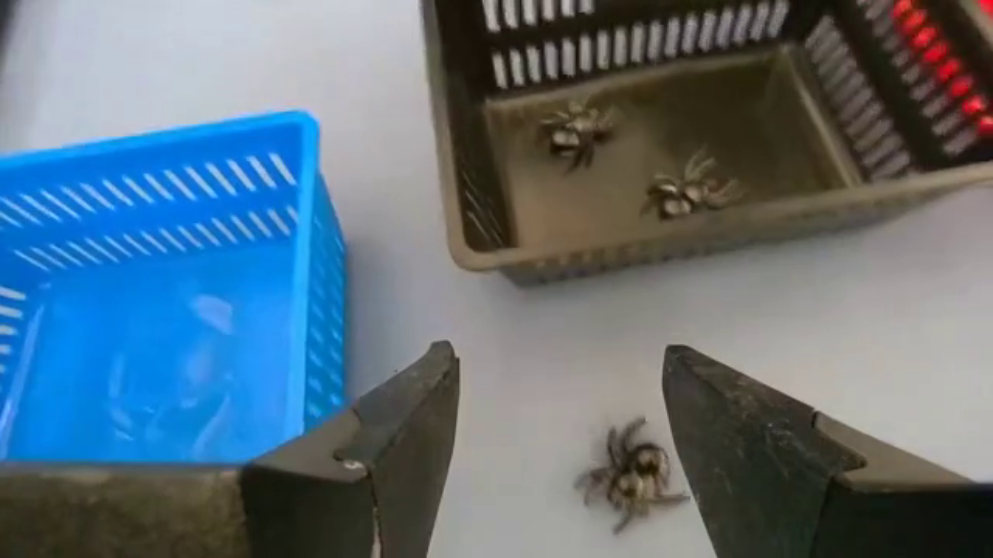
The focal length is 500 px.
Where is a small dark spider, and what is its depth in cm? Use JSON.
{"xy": [577, 129], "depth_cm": 20.1}
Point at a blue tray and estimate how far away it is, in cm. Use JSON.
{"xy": [174, 247], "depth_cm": 19.3}
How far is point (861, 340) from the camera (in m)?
0.16
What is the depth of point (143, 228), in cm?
18.2
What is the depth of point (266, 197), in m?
0.17
